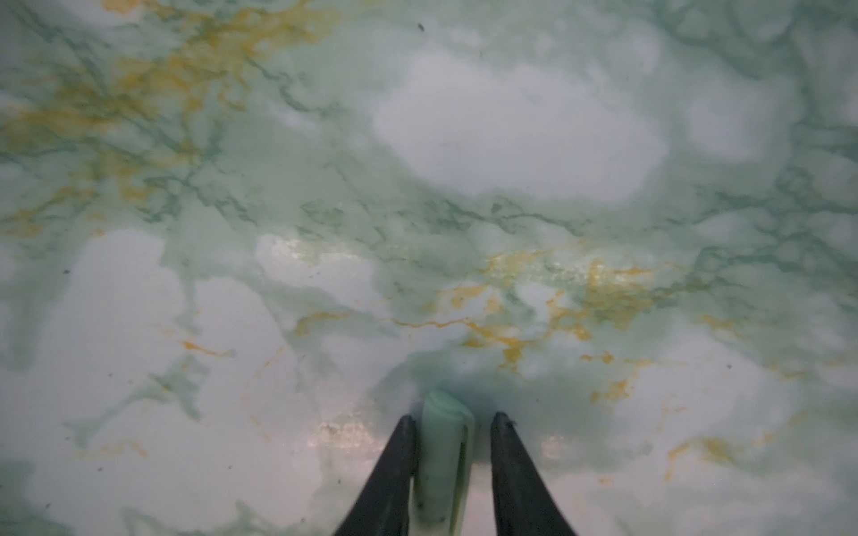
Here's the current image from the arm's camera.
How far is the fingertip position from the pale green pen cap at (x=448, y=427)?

0.7 centimetres

